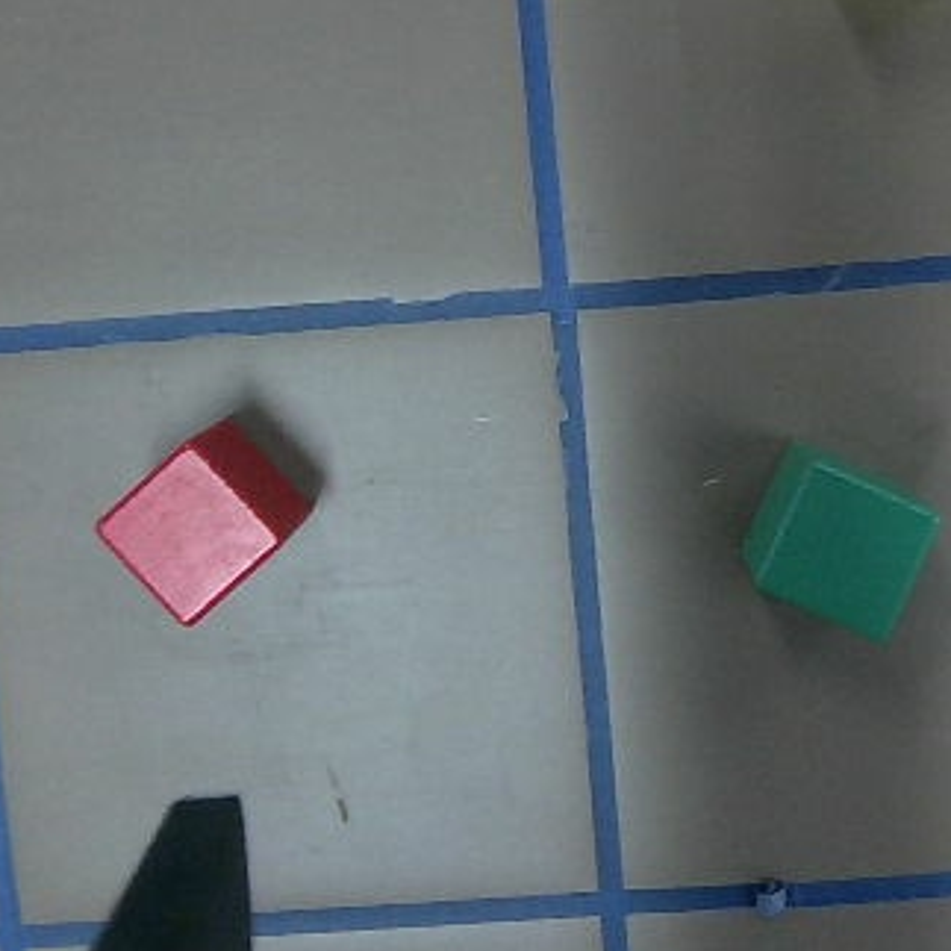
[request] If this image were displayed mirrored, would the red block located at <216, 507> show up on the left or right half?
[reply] right
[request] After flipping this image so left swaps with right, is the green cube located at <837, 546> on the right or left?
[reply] left
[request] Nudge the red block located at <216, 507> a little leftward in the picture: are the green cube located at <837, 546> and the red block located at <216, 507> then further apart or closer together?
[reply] further apart
